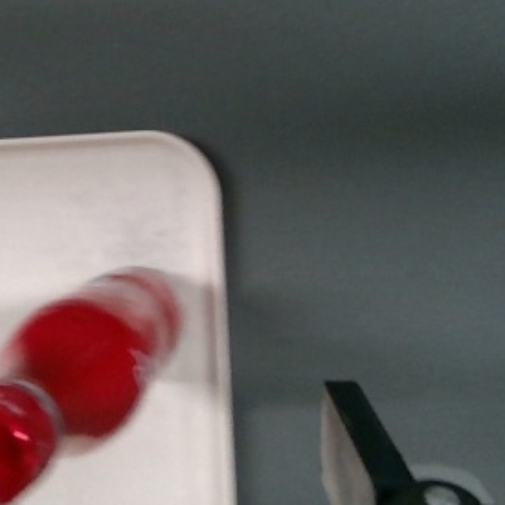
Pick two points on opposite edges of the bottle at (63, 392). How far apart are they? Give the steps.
Actual span ≈ 4.6 cm
Edge pixels: (9, 337), (107, 436)
Apparent span = √((107 − 9)² + (436 − 337)²) = 139 px
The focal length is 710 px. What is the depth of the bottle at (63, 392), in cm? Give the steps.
Distance from the camera = focal length × actual span ÷ apparent span = 710 × 4.6 ÷ 139 = 23.5 cm
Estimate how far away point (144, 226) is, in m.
0.343
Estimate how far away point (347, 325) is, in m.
0.332
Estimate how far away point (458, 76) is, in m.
0.332
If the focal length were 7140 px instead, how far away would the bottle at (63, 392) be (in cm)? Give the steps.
Distance from the camera = focal length × actual span ÷ apparent span = 7140 × 4.6 ÷ 139 = 236.3 cm
